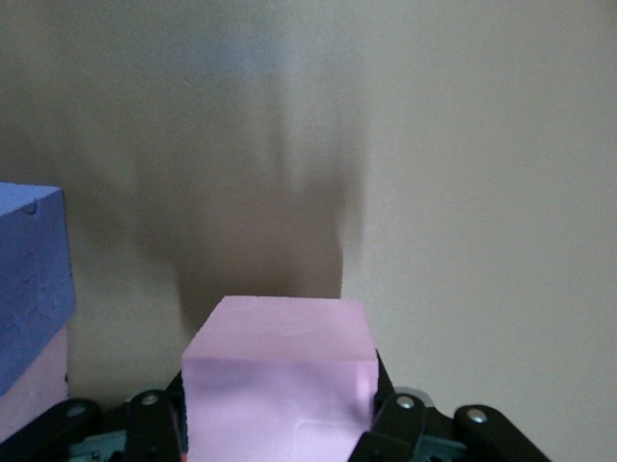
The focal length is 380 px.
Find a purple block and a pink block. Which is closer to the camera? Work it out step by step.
Purple block: at (37, 297), depth ~ 14.0 cm
Pink block: at (280, 371), depth ~ 11.6 cm
Compare the depths: 11.6 < 14.0
Answer: pink block
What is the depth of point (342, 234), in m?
0.19
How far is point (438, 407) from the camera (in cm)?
23.2
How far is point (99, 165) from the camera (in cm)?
15.9
